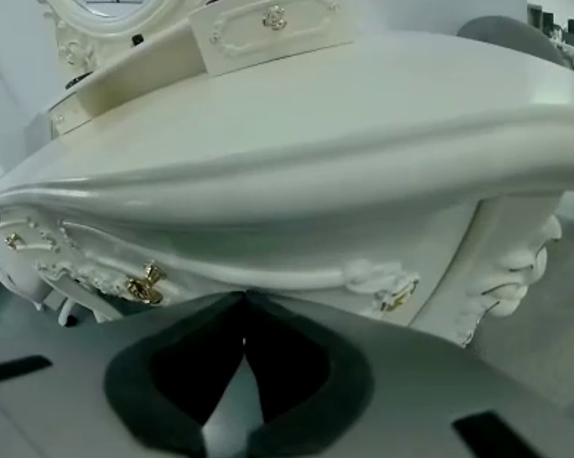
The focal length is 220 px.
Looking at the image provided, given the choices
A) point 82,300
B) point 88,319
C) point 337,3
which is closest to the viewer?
point 337,3

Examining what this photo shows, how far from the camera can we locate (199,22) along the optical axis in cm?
15.2

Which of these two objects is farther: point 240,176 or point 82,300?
point 82,300

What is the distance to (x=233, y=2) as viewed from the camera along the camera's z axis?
0.139 meters

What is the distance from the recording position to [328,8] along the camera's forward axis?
0.151 metres

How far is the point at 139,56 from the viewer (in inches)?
10.25

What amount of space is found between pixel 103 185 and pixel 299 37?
216mm

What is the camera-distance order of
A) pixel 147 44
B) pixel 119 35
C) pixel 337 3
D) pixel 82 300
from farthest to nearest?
pixel 82 300, pixel 119 35, pixel 147 44, pixel 337 3

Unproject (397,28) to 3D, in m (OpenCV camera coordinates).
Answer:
(0.228, -0.356, 0.297)

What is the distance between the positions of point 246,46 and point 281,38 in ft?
0.121

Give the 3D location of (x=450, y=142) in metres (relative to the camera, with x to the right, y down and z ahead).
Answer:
(0.040, -0.018, 0.045)

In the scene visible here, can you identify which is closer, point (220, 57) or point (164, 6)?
point (220, 57)

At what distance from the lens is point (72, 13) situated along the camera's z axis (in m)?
0.212

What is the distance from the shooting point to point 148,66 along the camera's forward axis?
0.986ft

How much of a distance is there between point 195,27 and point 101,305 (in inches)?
35.74

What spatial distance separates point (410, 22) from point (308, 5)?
1.009ft

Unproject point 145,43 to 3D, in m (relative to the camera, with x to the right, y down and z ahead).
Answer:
(-0.227, -0.304, 0.235)

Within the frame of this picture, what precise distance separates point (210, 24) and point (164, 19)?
288mm

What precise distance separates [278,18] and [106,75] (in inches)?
15.54

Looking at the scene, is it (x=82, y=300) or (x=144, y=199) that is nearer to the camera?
(x=144, y=199)

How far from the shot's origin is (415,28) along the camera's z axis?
0.960 ft

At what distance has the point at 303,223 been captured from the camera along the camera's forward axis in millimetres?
60

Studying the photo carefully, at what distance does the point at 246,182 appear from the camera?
0.051 meters
